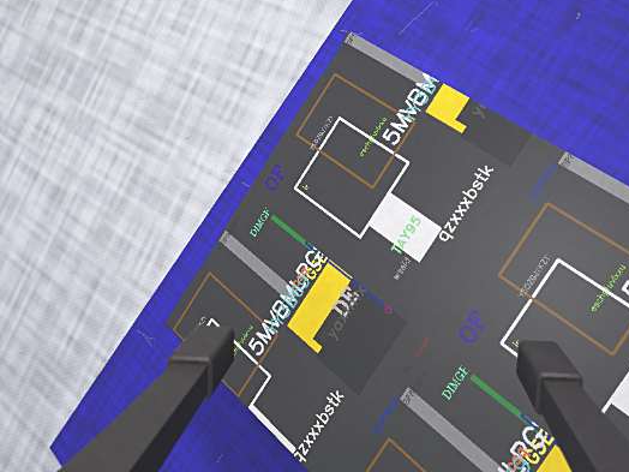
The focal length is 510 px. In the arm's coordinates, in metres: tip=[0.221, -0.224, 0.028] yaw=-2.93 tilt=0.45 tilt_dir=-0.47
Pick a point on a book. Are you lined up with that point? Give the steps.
Book: pixel (459, 267)
Where the gripper would land: (441, 324)
Offset right in the image ~ 0.005 m
Offset up in the image ~ 0.019 m
Image right, in the arm's axes = (cos(yaw), sin(yaw)) = (cos(-2.93), sin(-2.93)) = (-0.978, -0.210)
Image up, in the arm's axes = (-sin(yaw), cos(yaw)) = (0.210, -0.978)
Move = offset right * image right + offset up * image up = 0.005 * (-0.978, -0.210) + 0.019 * (0.210, -0.978) = (-0.001, -0.020) m
Target = tip + move = (0.221, -0.224) + (-0.001, -0.020) = (0.220, -0.244) m
Length of the move = sqrt((-0.001)**2 + (-0.020)**2) = 0.02002 m
Lined up (within 0.02 m)? 0.02002 >= 0.02, so no
